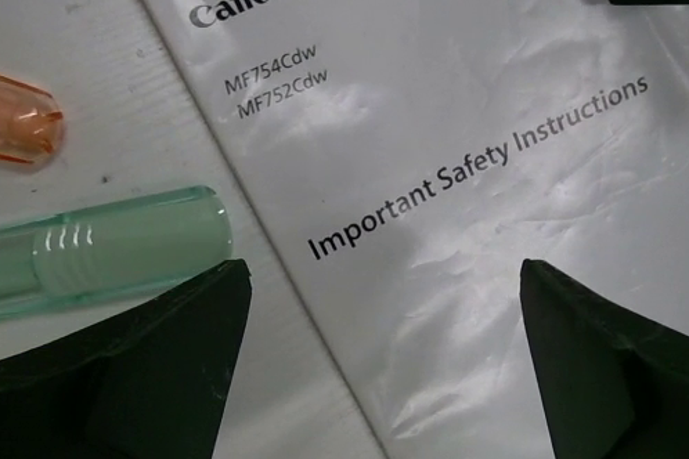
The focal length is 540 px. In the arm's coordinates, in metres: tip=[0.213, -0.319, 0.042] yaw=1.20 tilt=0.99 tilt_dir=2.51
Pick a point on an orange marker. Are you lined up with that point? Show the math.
Orange marker: pixel (7, 120)
Going straight down, the gripper lands at: (349, 266)
Error right in the image ≈ -0.092 m
Error up in the image ≈ 0.039 m
Image right, in the arm's axes = (cos(yaw), sin(yaw)) = (cos(1.20), sin(1.20)) = (0.362, 0.932)
Image up, in the arm's axes = (-sin(yaw), cos(yaw)) = (-0.932, 0.362)
Move = error right × image right + error up × image up = -0.092 × (0.362, 0.932) + 0.039 × (-0.932, 0.362) = (-0.070, -0.072) m
New position = tip + move = (0.213, -0.319) + (-0.070, -0.072) = (0.143, -0.391) m
Distance to move = √((-0.070)² + (-0.072)²) = 0.100 m
Lined up (within 0.02 m)? 0.100 ≥ 0.02, so no
